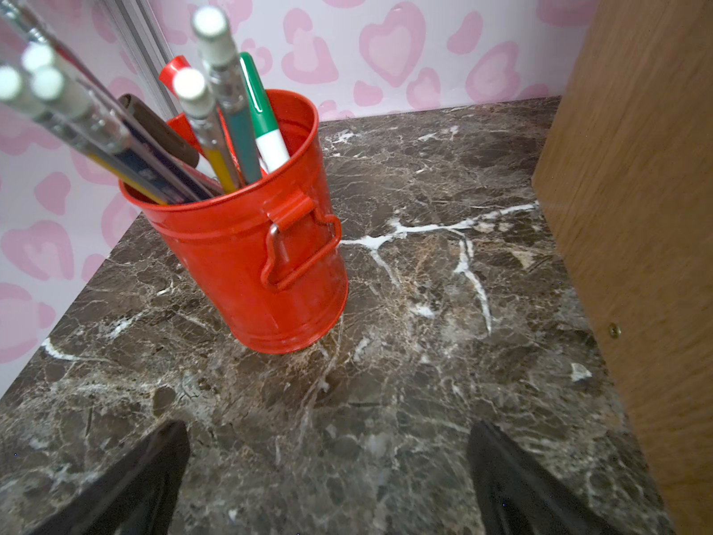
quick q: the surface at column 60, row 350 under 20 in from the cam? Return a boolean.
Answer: True
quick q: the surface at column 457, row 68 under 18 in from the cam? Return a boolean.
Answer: True
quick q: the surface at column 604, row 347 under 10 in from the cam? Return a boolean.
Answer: True
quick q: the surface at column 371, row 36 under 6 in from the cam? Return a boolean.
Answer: False
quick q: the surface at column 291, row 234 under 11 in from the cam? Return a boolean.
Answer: True
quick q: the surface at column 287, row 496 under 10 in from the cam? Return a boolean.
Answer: True
